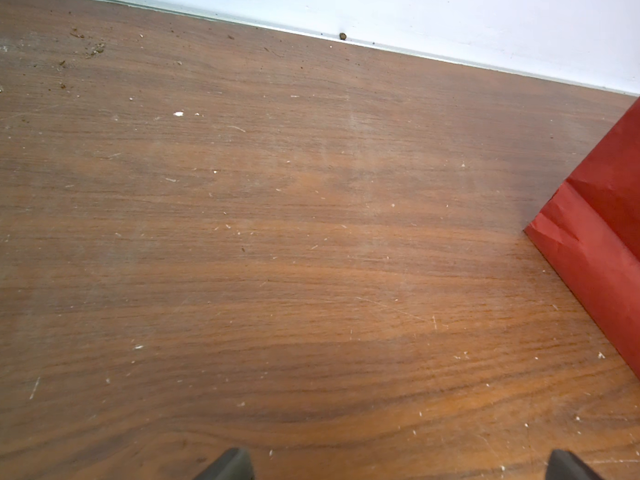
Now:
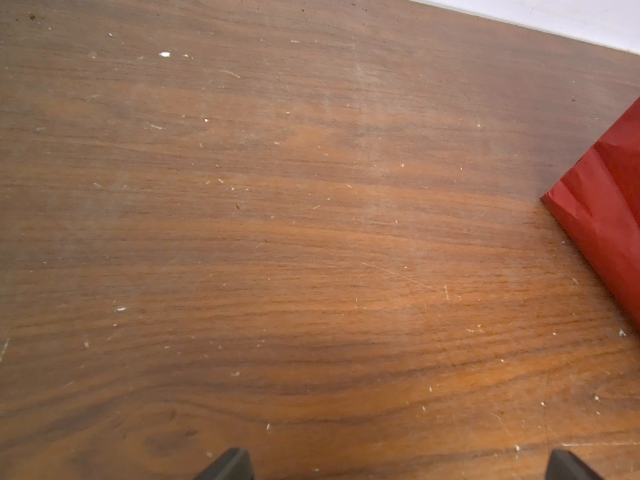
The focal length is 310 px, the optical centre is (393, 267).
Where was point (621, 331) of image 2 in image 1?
[600, 354]
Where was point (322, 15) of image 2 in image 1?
[319, 71]
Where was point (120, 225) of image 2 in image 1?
[138, 270]
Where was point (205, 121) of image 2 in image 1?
[214, 173]
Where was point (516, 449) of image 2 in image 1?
[502, 469]
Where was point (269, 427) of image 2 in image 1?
[271, 453]
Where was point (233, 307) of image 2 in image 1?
[239, 342]
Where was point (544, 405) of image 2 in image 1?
[527, 426]
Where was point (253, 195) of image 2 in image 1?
[257, 238]
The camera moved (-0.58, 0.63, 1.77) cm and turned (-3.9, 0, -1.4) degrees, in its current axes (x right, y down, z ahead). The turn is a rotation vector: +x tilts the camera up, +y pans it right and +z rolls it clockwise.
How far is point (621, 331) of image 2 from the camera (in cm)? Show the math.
In image 1: (600, 354)
Lens distortion: small
Corrected for the turn = (600, 354) rotated by (3.9, 0, 1.4) degrees = (595, 337)
Shift in x = 595 - 621 = -26 px
Pixels from centre = 595 - 393 = 202 px
Depth = (focal length × move right - pixels from centre × move ahead) / shift = (310 × (-0.58) - 202 × 1.77) / (-26) = (-179.8 - 357.54) / (-26) = -537.34 / (-26) = 20.7 cm
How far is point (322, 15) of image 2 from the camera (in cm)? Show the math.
In image 1: (319, 71)
Lens distortion: small, but non-square pixels can throw off triangulation
Estimated depth ≈ 27.4 cm
